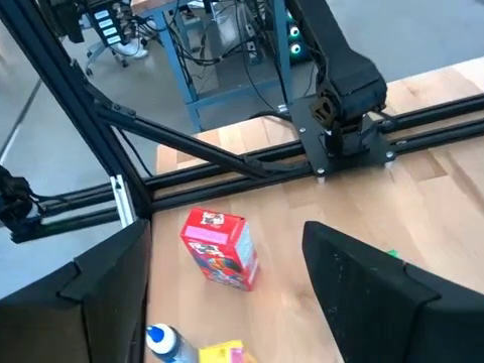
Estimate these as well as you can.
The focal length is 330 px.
**Question:** How far ahead along the tool axis is the red carton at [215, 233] from the TCP? Use m.
**Answer:** 0.240 meters.

